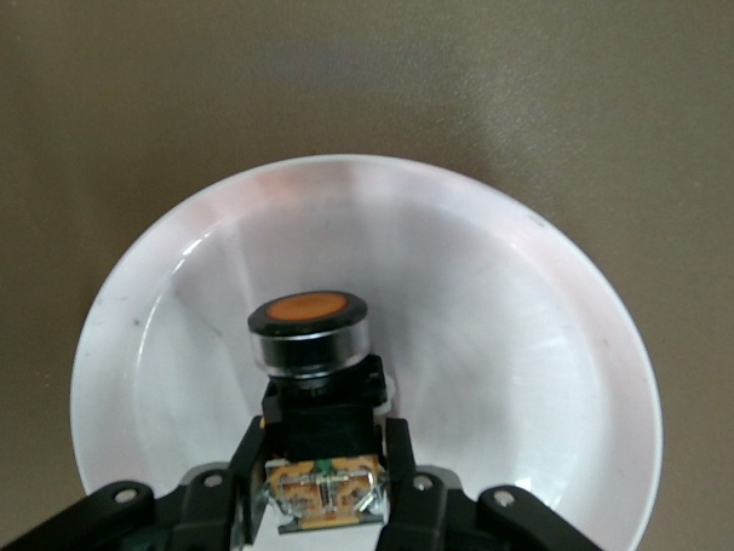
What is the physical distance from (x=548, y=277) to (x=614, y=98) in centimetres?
5.5

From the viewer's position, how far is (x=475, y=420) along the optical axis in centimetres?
15.7

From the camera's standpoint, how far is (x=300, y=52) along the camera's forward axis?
0.140 meters

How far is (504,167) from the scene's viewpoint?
14.2 cm

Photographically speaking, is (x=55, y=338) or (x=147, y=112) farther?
(x=55, y=338)

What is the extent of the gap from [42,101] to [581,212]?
176 mm

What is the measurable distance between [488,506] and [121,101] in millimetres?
158

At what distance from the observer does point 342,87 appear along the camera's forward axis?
14.2cm

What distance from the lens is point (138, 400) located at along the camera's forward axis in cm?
16.2

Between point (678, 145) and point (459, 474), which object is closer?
point (678, 145)

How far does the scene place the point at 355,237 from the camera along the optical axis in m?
0.148

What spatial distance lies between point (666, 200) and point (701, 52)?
41 millimetres

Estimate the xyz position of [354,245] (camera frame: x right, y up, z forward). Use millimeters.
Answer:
(-4, 10, 149)

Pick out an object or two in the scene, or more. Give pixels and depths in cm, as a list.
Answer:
- plate (517, 346): 14.9 cm
- switch (309, 333): 12.3 cm

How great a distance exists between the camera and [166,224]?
0.145 metres

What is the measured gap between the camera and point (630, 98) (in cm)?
13.4

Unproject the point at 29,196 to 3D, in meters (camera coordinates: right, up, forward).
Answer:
(-0.117, 0.027, 0.160)
